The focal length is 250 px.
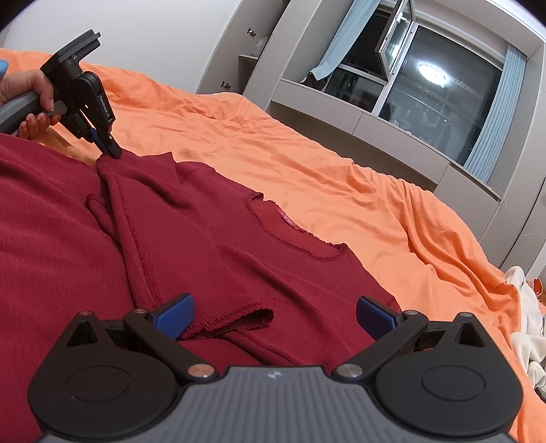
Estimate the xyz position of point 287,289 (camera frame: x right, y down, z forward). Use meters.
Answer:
(0.010, 0.045, 0.216)

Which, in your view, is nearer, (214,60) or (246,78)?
(214,60)

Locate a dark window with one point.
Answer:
(426, 85)

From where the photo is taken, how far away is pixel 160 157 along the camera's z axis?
0.397 m

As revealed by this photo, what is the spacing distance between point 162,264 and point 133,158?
27.5cm

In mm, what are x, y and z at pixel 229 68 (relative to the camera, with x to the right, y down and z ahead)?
(-401, -1481, 1833)

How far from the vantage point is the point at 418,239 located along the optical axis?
0.635 m

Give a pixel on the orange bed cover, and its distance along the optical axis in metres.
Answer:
[341, 170], 0.790 metres

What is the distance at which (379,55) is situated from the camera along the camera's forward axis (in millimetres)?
1420

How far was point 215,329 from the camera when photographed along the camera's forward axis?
0.450 ft

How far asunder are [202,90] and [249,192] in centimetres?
186.7

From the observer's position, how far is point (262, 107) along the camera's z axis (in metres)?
1.790

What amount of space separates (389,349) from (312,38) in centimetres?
229.0

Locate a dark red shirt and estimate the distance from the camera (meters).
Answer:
(204, 238), 0.239 meters

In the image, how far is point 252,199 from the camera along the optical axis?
15.79 inches

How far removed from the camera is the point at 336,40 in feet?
5.682

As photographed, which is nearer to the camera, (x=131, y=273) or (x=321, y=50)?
(x=131, y=273)

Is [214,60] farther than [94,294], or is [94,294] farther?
[214,60]

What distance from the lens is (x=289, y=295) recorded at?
215mm

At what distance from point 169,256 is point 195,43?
6.563 ft
